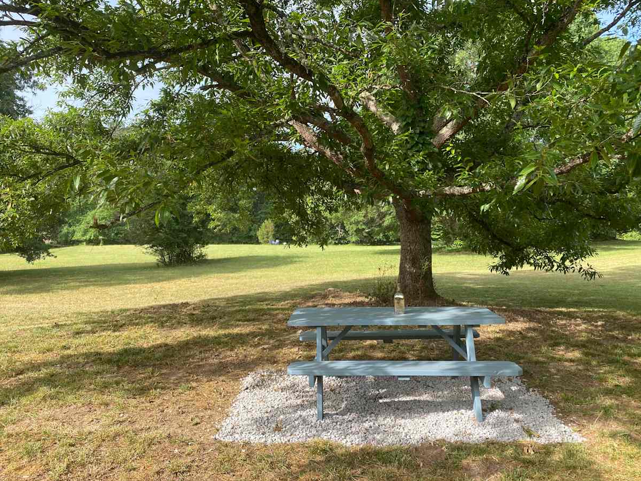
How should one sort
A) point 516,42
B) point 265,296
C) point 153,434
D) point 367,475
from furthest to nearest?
point 265,296 > point 516,42 > point 153,434 > point 367,475

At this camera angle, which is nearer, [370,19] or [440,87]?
[440,87]

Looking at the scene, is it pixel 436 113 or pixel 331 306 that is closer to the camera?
pixel 436 113

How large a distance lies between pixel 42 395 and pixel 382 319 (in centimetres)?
338

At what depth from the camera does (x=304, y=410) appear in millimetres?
4037

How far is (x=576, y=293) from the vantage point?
41.7 ft

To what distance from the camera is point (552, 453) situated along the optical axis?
3.25 m

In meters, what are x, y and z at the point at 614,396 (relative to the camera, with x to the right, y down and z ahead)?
(2.69, 1.43, 4.30)

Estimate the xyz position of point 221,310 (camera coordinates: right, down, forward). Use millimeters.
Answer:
(-2047, 1433, 9790)

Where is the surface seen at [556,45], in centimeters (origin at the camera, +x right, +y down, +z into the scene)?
(320, -263, 635)

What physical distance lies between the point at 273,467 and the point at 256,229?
4422cm

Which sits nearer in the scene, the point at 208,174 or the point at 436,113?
the point at 436,113

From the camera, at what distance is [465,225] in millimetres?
8948

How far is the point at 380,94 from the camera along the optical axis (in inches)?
241

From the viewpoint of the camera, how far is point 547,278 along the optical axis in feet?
55.5

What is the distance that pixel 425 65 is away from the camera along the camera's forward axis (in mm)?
5604

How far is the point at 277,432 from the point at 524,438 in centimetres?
184

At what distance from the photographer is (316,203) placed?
1017cm

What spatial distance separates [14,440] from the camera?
3.65 m

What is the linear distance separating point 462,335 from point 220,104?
4.38m

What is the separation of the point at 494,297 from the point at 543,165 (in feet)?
33.5

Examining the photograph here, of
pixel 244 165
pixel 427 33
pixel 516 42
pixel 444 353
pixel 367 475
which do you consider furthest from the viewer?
pixel 244 165

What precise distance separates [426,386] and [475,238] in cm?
488
